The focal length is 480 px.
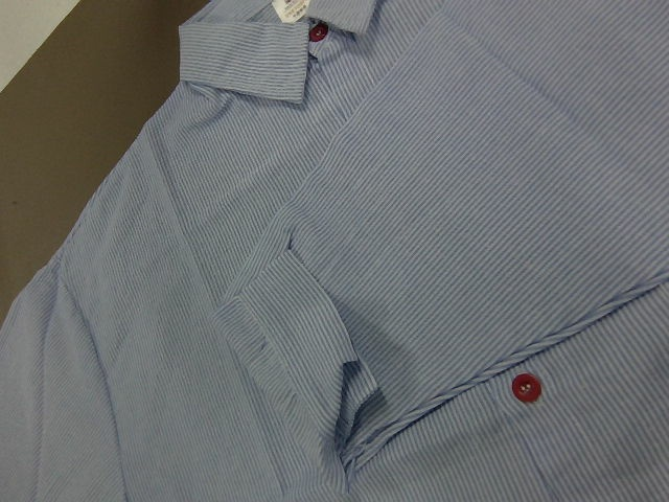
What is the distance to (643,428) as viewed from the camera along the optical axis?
0.205m

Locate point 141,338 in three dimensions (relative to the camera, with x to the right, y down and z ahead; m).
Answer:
(-0.137, 0.063, 0.340)

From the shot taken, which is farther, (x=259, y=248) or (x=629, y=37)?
(x=259, y=248)

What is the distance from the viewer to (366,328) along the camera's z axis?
0.877ft

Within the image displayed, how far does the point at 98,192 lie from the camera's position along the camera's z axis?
1.245 ft

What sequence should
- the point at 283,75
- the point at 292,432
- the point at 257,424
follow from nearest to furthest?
the point at 292,432 → the point at 257,424 → the point at 283,75

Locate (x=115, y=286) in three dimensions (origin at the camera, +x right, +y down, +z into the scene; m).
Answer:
(-0.163, 0.027, 0.357)

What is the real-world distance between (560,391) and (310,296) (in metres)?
0.138

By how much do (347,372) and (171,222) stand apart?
170 mm

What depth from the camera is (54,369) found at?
374mm

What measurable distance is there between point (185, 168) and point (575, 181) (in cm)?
25.1

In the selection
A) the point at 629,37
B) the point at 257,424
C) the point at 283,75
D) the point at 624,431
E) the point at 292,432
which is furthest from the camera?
the point at 283,75

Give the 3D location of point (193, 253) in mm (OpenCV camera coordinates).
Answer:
(-96, 3, 328)

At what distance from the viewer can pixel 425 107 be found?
270 millimetres

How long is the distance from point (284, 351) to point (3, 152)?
355mm

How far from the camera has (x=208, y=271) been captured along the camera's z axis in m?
0.322

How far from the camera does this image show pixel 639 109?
0.728ft

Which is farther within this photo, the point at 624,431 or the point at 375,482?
the point at 375,482

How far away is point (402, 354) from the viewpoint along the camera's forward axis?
0.255 metres

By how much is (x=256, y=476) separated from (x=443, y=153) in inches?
8.43

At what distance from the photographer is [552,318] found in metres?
0.225

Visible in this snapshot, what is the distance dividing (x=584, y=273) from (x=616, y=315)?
2.2cm
